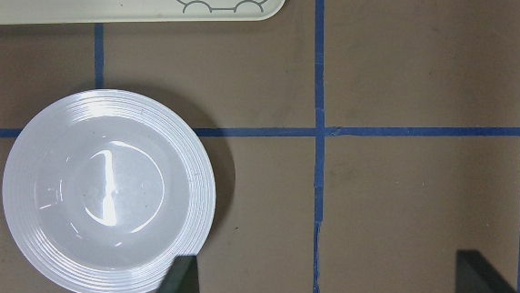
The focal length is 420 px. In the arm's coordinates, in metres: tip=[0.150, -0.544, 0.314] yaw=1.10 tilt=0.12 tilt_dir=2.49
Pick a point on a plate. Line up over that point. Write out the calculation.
Plate: pixel (110, 195)
Where the gripper would land: (299, 162)
Gap right in the image: about -0.210 m
Gap up in the image: about -0.030 m
Image right, in the arm's axes = (cos(yaw), sin(yaw)) = (cos(1.10), sin(1.10)) = (0.454, 0.891)
Image up, in the arm's axes = (-sin(yaw), cos(yaw)) = (-0.891, 0.454)
Move = gap right * image right + gap up * image up = -0.210 * (0.454, 0.891) + (-0.030) * (-0.891, 0.454) = (-0.069, -0.201) m
New position = tip + move = (0.150, -0.544) + (-0.069, -0.201) = (0.081, -0.745) m
Length of the move = sqrt((-0.069)^2 + (-0.201)^2) = 0.213 m
Lined up to begin with (within 0.02 m)? 0.213 >= 0.02, so no
